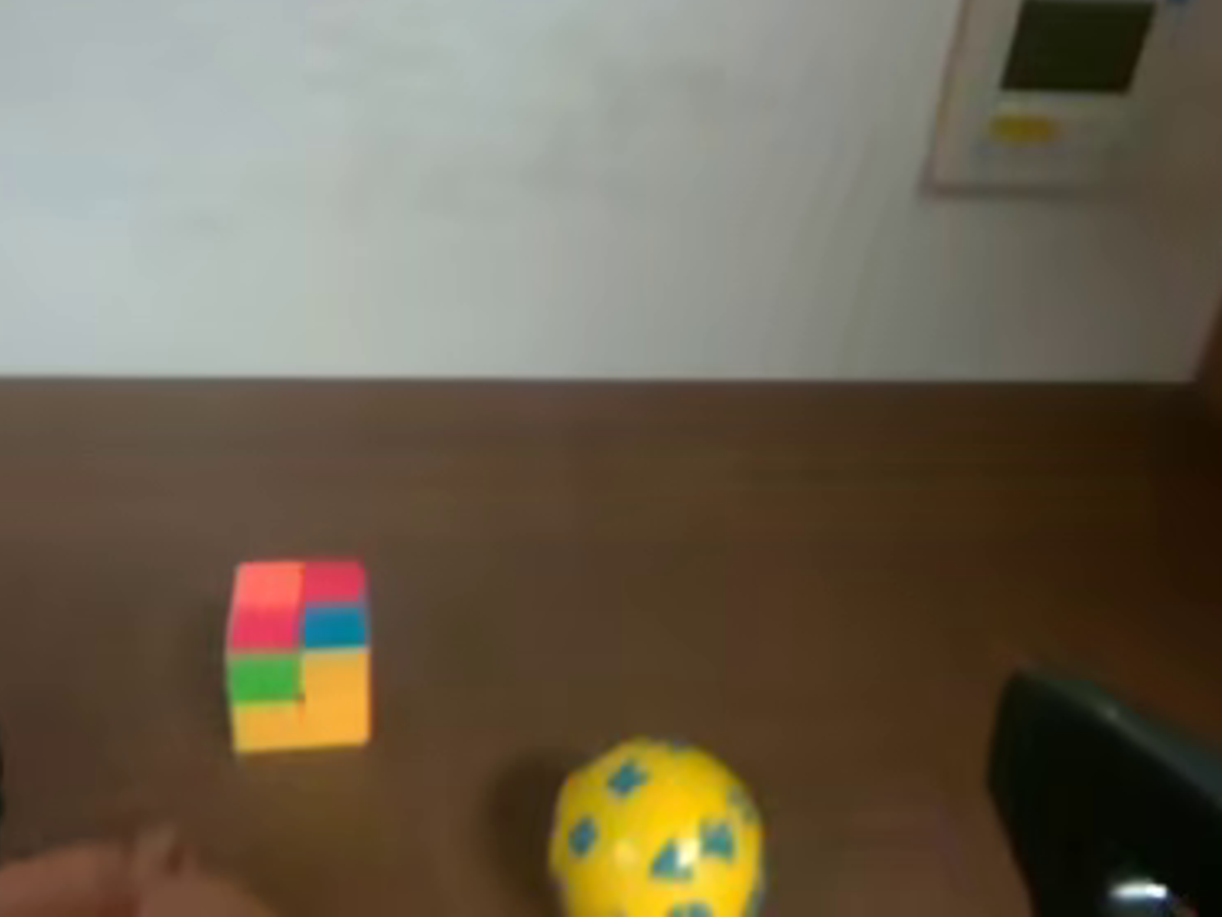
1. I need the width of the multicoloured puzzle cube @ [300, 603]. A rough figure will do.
~5 centimeters
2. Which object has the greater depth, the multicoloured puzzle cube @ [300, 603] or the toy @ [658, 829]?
The multicoloured puzzle cube
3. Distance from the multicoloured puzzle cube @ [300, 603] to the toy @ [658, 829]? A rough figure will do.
~16 centimeters
